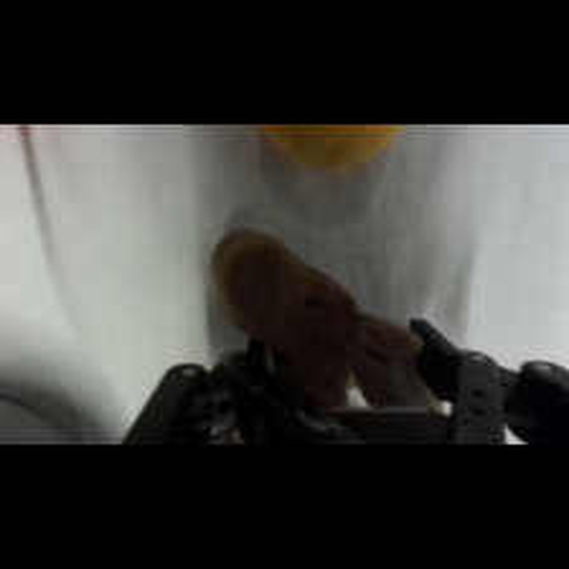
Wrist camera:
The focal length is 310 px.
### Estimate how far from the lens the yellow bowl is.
About 0.121 m

